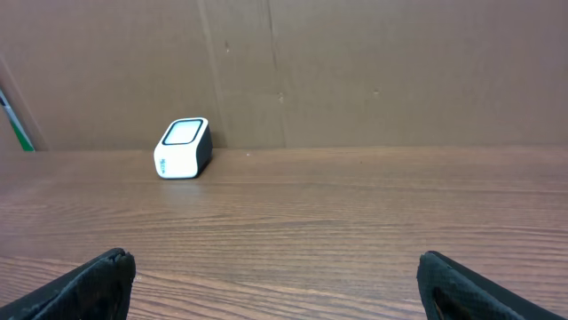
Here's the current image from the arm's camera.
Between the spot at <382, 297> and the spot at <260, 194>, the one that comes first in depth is the spot at <382, 297>.
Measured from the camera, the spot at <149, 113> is 71.9 cm away.
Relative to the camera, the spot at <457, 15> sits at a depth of 47.6 cm.
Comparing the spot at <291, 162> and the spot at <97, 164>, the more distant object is the spot at <97, 164>.
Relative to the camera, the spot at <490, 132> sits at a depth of 54.3 cm.
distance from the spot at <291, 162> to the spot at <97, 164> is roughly 48.8 cm
